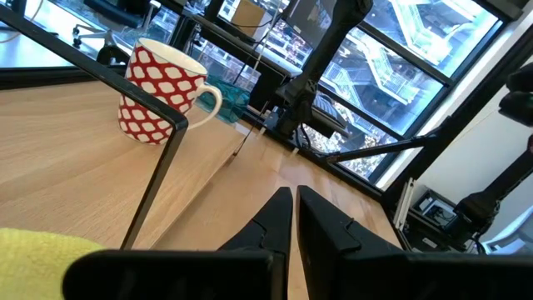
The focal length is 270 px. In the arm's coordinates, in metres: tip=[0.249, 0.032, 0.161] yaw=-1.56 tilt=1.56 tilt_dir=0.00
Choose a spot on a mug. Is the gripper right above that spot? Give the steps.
Mug: pixel (165, 72)
Where the gripper would land: below the picture
Offset right in the picture: about -0.117 m
Offset up in the picture: about 0.181 m
Picture right, in the arm's axes = (cos(yaw), sin(yaw)) = (cos(-1.56), sin(-1.56)) = (0.011, -1.000)
Picture up, in the arm's axes = (-sin(yaw), cos(yaw)) = (1.000, 0.011)
Move = offset right * picture right + offset up * picture up = -0.117 * (0.011, -1.000) + 0.181 * (1.000, 0.011) = (0.180, 0.119) m
Goal = tip + move = (0.249, 0.032) + (0.180, 0.119) = (0.429, 0.151) m
Distance to move = sqrt(0.180^2 + 0.119^2) = 0.216 m
Lined up (within 0.02 m)? 0.216 >= 0.02, so no
